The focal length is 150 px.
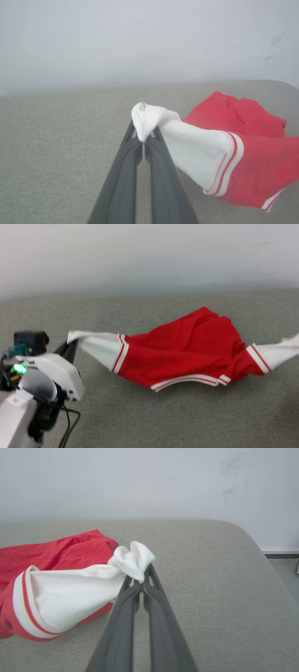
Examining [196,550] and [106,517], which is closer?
[196,550]

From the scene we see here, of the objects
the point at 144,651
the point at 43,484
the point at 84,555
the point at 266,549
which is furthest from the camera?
the point at 266,549

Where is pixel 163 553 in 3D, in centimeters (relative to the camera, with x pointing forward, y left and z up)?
(34.5, -3.2, 1.5)

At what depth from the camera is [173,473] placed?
492 mm

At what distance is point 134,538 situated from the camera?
0.38m

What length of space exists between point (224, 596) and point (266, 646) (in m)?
0.09

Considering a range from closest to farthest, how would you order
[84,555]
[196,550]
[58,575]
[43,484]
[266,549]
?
[58,575], [84,555], [196,550], [43,484], [266,549]

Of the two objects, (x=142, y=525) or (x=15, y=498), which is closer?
(x=142, y=525)

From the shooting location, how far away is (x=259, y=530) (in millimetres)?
671

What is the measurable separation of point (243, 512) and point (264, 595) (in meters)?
0.43

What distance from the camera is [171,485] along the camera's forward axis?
0.52 meters

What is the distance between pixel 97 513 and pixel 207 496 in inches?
16.39

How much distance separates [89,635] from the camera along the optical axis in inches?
8.94

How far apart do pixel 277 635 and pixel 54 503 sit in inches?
28.42

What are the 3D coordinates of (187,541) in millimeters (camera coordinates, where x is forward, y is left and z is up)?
(378, -94, 45)

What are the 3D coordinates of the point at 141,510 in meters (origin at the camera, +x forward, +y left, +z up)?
(0.583, 0.032, 0.193)

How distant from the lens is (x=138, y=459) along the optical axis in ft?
1.50

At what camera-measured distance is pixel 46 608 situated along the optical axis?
104 mm

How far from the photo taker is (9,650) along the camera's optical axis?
0.677 feet

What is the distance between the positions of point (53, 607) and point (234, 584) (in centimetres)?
30.4

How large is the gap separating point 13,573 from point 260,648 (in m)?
0.44

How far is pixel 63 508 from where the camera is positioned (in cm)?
56.7
